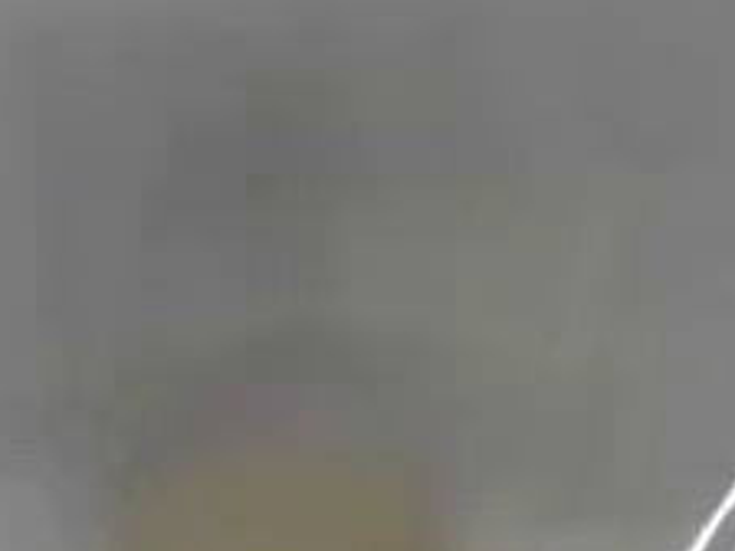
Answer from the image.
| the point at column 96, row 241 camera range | 9.5 inches. |
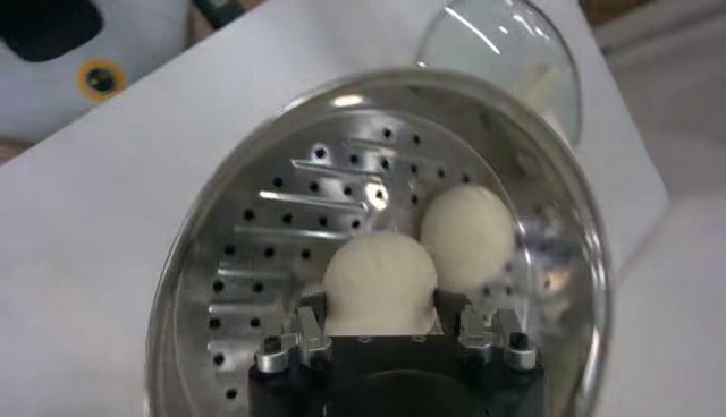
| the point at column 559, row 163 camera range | 10.2 inches. |
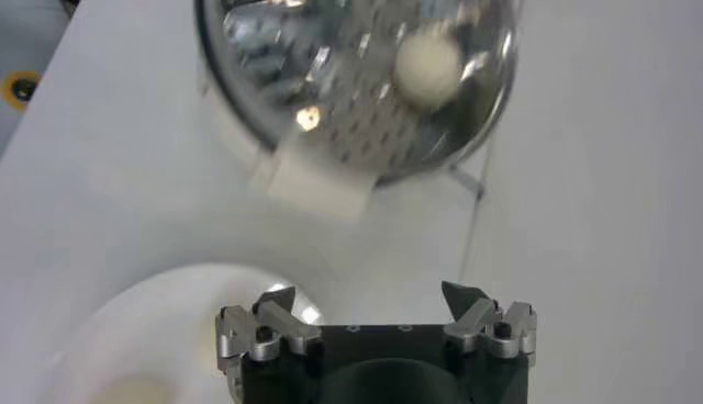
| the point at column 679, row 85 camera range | 31.8 inches. |
